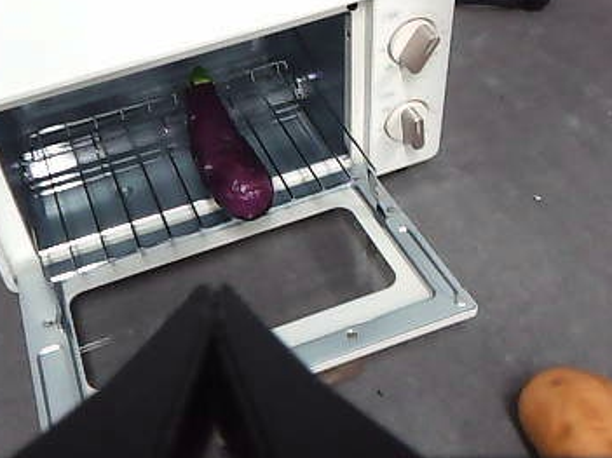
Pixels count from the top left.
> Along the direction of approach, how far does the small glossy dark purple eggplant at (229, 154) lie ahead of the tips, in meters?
Looks like 0.414 m.
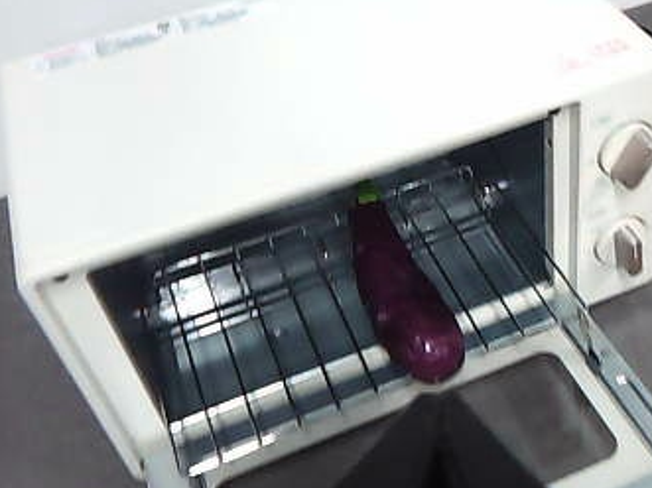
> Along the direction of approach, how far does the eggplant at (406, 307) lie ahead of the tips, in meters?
Looks like 0.347 m.
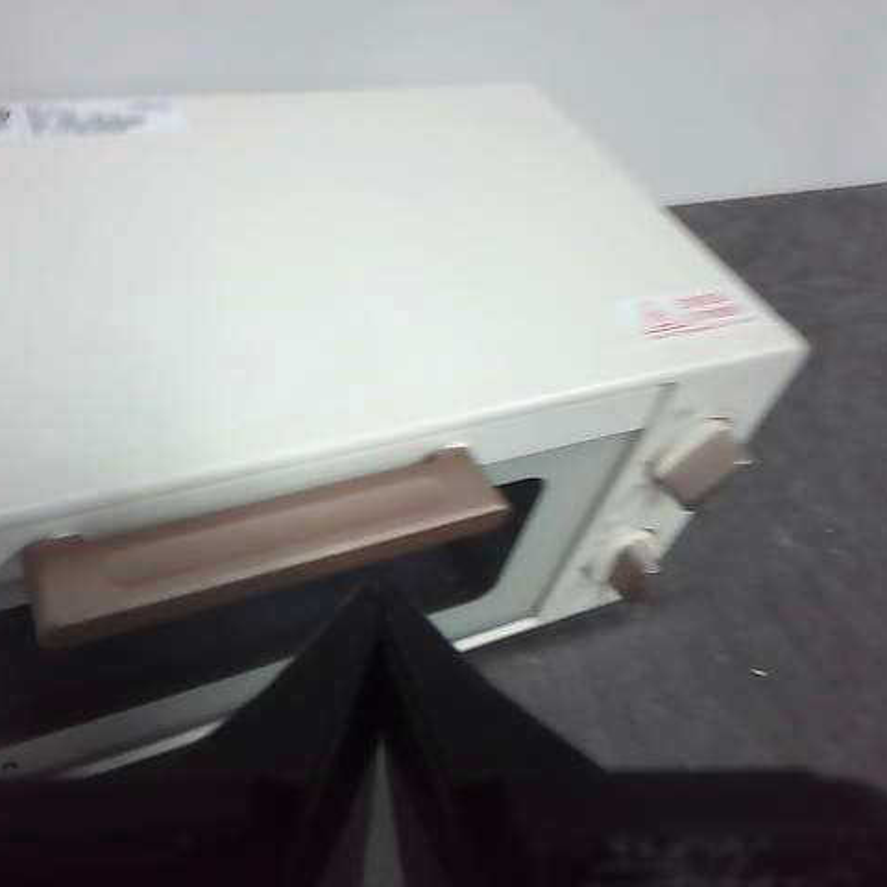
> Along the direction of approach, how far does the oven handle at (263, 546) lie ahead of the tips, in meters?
Looks like 0.098 m.
